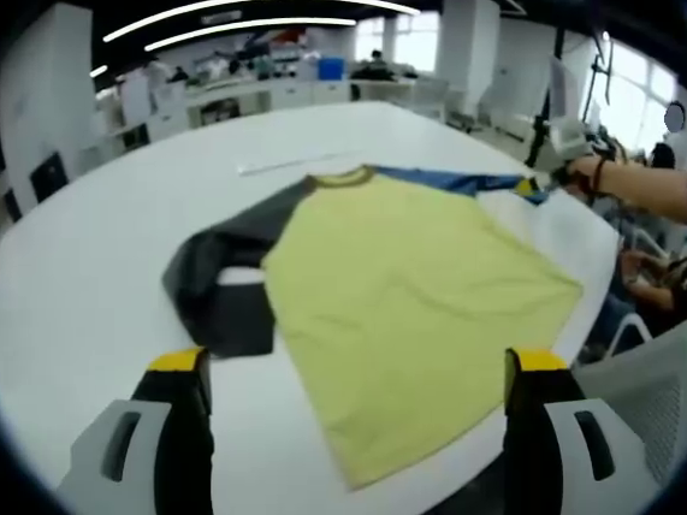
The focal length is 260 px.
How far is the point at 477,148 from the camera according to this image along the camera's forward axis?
64.9 cm

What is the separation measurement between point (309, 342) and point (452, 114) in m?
3.572

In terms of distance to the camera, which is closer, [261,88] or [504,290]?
[504,290]

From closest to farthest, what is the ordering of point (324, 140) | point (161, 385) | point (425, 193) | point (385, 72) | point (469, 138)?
point (161, 385) < point (425, 193) < point (324, 140) < point (469, 138) < point (385, 72)

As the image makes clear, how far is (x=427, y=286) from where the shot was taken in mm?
268

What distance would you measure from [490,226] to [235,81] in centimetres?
541.2

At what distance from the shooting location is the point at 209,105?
351.1cm

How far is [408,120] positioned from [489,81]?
3.834 meters

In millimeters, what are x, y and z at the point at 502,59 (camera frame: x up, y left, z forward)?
(3574, -2867, 2899)

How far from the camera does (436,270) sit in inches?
11.27

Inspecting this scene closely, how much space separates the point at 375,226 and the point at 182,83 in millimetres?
2331

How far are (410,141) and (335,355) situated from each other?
61.5 centimetres

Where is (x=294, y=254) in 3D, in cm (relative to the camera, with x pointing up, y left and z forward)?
(0.3, 5.9, 30.2)

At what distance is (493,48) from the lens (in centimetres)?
256.9

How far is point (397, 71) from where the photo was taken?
3286 mm

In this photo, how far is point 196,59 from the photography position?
366.2 cm

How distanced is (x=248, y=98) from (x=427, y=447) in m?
4.762

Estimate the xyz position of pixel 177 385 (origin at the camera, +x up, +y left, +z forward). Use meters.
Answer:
(-0.046, 0.059, 0.068)

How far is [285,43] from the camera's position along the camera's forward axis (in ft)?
13.755

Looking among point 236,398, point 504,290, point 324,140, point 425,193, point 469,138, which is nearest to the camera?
point 236,398

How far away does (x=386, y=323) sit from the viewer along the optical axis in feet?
0.776

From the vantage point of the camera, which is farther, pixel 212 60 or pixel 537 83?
pixel 212 60

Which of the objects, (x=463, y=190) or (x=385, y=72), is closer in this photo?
(x=463, y=190)
